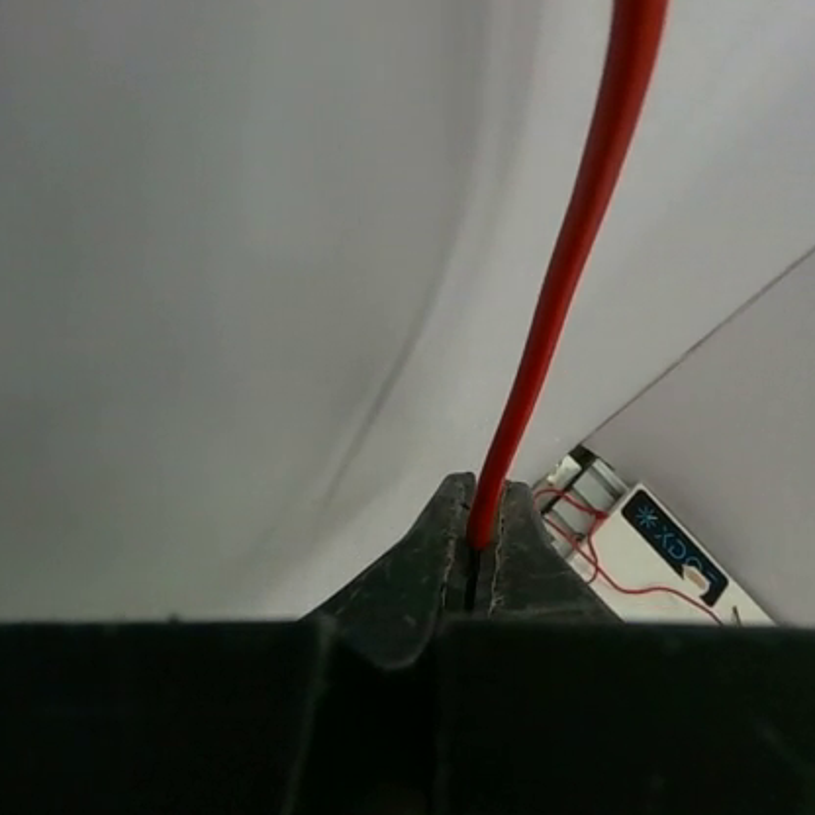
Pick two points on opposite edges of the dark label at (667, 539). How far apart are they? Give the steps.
True size ≈ 11.0 cm
Endpoints: (629, 500), (720, 594)
Size in pixels = √((720 - 629)² + (594 - 500)²) = 131 px
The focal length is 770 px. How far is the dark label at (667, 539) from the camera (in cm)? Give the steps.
Depth = focal length · true size / size in pixels = 770 · 11.0 / 131 = 64.7 cm
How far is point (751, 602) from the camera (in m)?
0.655
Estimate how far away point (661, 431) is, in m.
0.603
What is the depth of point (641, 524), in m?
0.644
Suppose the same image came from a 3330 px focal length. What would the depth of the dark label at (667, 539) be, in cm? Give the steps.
Depth = focal length · true size / size in pixels = 3330 · 11.0 / 131 = 279.6 cm
